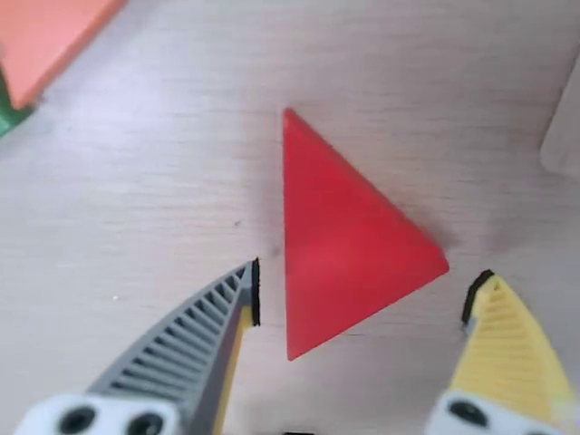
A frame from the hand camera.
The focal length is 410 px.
Q: Tell me how far it is between the large red triangle at pixel (340, 246) and the spot at pixel (353, 222).
A: 0.3 inches
Q: Along the viewing direction, how far away is the large red triangle at pixel (340, 246)?
Options: 4.4 inches | 8.0 inches | 26.2 inches | 14.5 inches
A: 4.4 inches
Q: What's the distance from my viewpoint to the spot at pixel (353, 222)?
Options: 2.9 inches | 4.3 inches | 2.0 inches
A: 4.3 inches
Q: What's the 3D distance the spot at pixel (159, 35) to the spot at pixel (537, 372)?
Options: 37.4 inches | 4.1 inches | 8.6 inches | 18.0 inches
A: 4.1 inches
Q: What's the distance to the spot at pixel (159, 35) from the camera position?
Options: 5.7 inches | 3.5 inches | 9.3 inches
A: 3.5 inches
